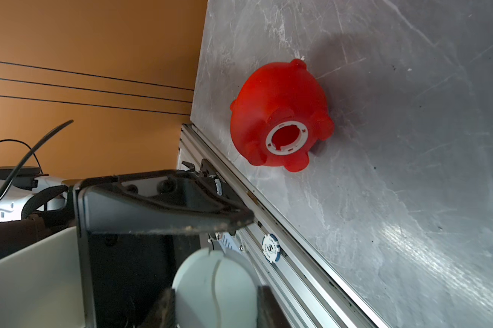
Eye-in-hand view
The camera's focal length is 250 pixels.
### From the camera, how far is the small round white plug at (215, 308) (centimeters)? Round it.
About 9 centimeters from the camera.

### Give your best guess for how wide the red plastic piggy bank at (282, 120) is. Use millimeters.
Approximately 99 millimeters.

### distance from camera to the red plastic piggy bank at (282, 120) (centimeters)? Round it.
Somewhere near 25 centimeters.

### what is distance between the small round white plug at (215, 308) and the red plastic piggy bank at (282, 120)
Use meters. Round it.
Best guess: 0.19 meters.

